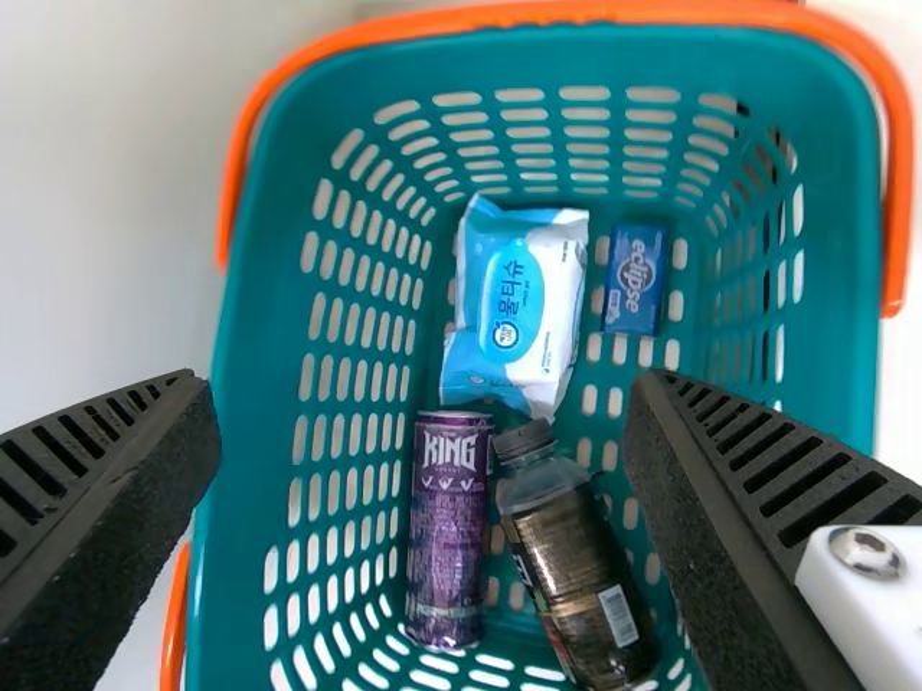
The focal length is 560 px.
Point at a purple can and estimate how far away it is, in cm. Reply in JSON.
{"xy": [450, 530], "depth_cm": 36.4}
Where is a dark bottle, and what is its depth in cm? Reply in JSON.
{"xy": [579, 573], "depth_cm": 32.9}
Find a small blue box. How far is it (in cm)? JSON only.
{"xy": [634, 279], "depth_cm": 38.3}
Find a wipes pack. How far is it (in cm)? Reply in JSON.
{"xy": [516, 305], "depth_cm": 37.5}
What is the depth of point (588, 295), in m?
0.409
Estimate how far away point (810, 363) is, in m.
0.216
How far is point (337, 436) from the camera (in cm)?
33.5
